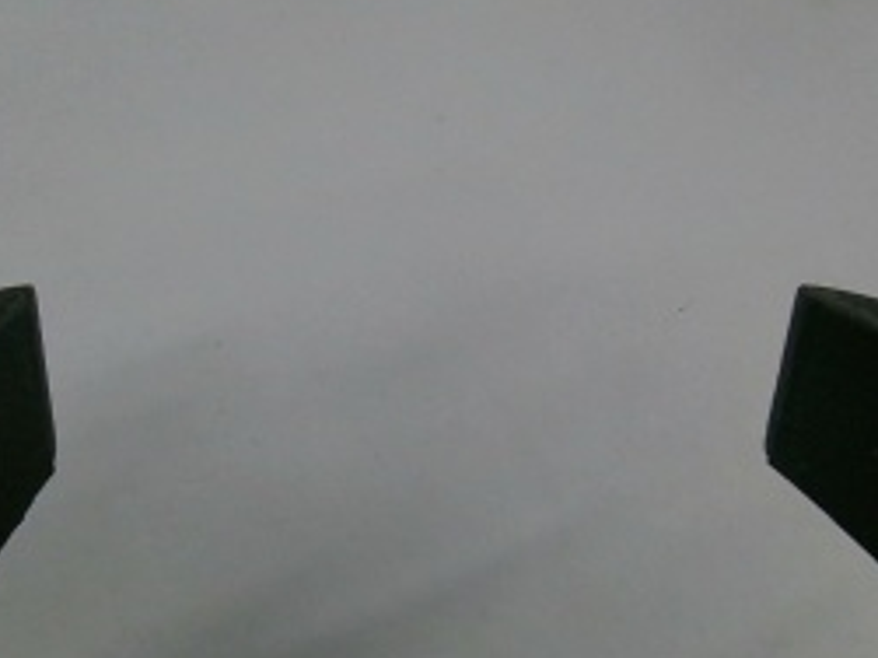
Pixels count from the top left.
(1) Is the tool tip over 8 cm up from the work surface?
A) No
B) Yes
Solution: A) No
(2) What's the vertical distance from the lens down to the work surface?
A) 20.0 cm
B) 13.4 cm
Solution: B) 13.4 cm
